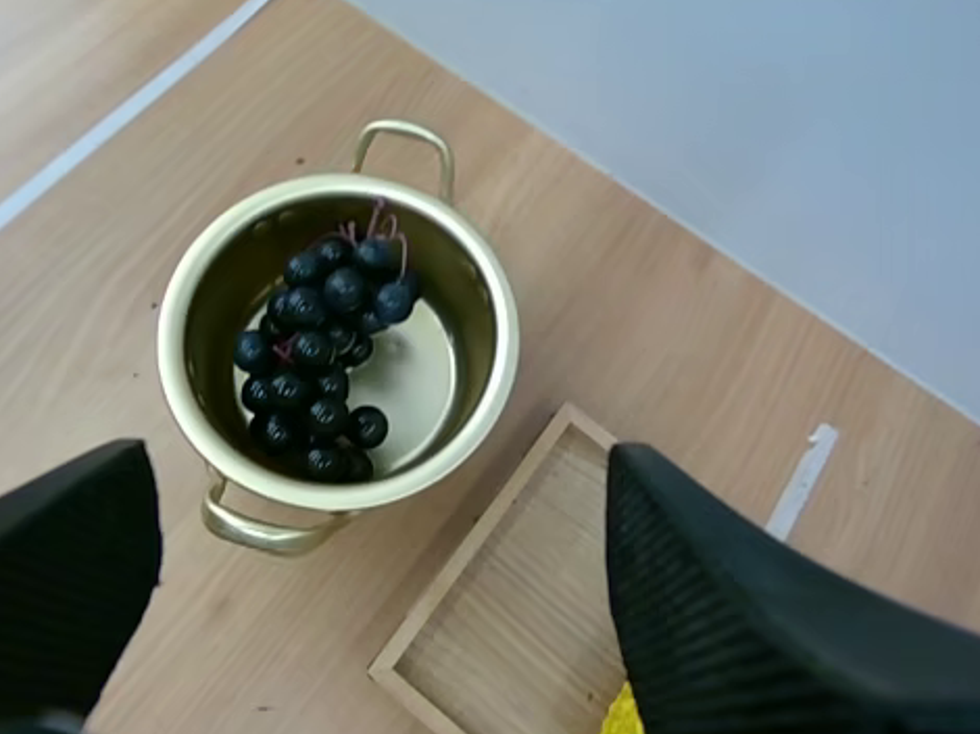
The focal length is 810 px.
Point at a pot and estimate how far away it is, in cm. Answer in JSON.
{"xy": [441, 372], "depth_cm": 43.2}
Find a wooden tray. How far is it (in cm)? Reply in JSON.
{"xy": [501, 655], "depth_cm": 37.7}
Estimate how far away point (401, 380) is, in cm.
42.6
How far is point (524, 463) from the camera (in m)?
0.402
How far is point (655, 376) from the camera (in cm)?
45.5
